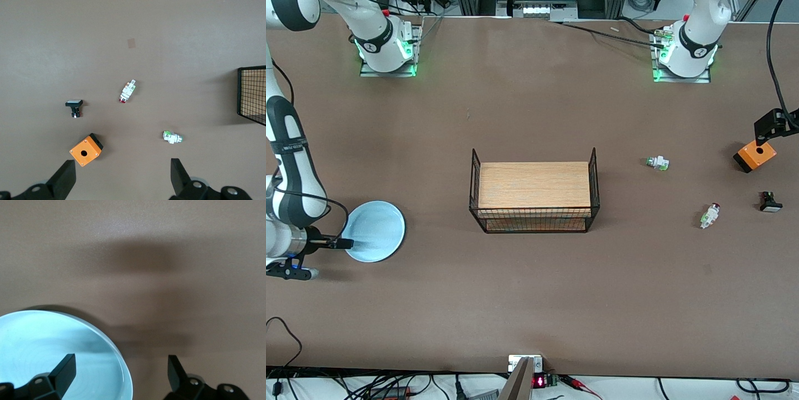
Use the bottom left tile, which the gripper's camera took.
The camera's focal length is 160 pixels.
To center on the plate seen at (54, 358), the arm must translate left.
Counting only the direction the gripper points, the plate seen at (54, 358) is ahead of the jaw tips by 2.6 cm.
